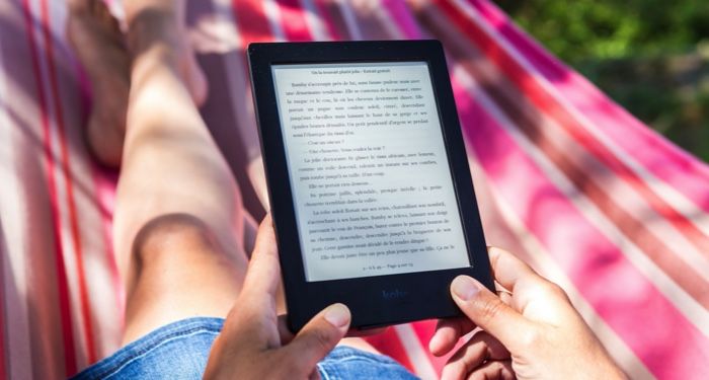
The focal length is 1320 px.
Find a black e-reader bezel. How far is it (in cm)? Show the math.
Location: (283, 211)
Edges: (323, 43), (398, 322)
Apparent size = sqrt((398 - 323)^2 + (322 - 43)^2) = 289 px
True size ≈ 15.6 cm
Depth = focal length * true size / apparent size = 1320 * 15.6 / 289 = 71.3 cm
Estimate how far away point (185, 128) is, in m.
0.98
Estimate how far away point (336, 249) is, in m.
0.70
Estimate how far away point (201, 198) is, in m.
0.91
